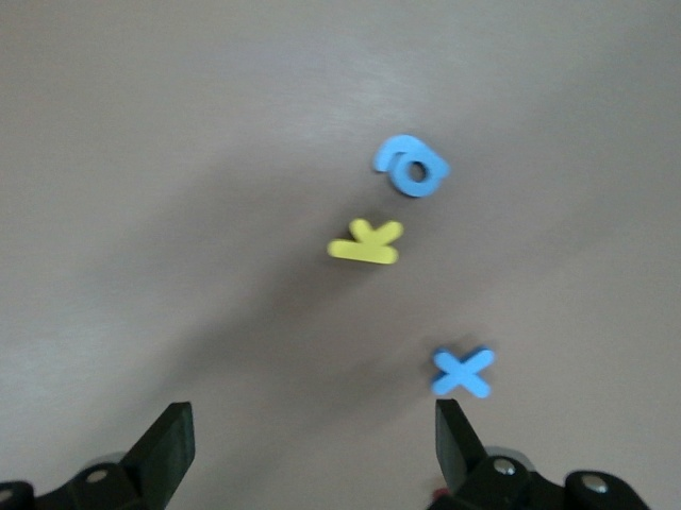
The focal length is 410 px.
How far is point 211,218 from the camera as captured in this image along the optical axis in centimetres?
20.8

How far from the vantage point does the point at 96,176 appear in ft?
0.664

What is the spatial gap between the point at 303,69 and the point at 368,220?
0.079 meters

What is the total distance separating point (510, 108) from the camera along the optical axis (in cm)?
20.1

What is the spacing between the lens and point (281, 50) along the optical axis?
19.3 centimetres

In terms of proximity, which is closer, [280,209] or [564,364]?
[280,209]

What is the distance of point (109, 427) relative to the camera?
231mm

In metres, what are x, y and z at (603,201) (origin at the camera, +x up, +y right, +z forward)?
(0.029, 0.136, 0.212)

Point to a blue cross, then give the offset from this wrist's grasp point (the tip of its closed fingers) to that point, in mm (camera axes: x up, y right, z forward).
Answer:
(463, 372), offset (-3, 76, 58)

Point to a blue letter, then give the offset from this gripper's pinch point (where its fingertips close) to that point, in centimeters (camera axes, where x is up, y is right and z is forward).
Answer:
(412, 166), offset (10.5, 4.5, 4.1)

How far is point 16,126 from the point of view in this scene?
0.644 feet

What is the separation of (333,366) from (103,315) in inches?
4.95

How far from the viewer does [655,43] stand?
0.646 ft

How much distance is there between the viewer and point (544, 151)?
0.206 metres

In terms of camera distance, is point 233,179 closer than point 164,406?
Yes

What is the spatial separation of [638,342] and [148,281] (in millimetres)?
271

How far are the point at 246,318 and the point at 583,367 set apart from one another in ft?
0.627

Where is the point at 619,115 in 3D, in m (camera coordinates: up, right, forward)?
(0.071, 0.138, 0.204)
